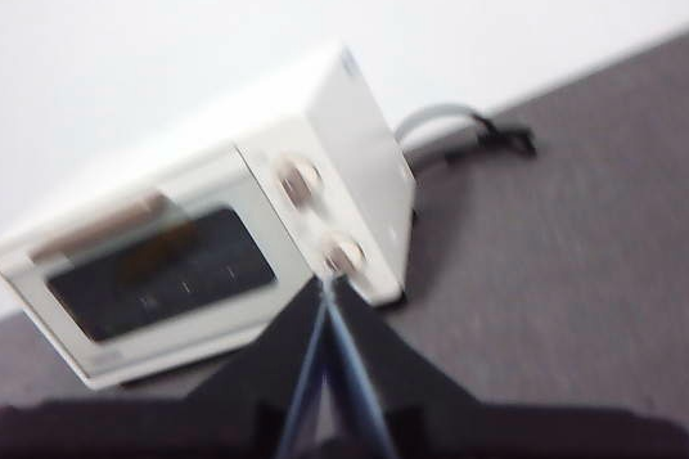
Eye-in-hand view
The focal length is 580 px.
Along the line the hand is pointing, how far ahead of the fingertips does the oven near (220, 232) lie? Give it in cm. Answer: 33.9
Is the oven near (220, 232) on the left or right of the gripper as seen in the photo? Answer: left
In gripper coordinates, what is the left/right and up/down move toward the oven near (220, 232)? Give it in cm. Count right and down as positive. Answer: -9.5, 15.1
